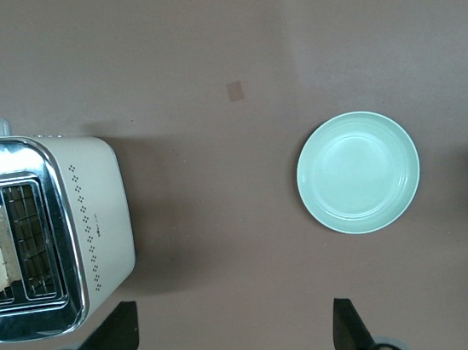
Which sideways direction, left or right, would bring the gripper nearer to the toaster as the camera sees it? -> Left.
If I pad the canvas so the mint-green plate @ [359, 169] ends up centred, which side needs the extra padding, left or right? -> Right.
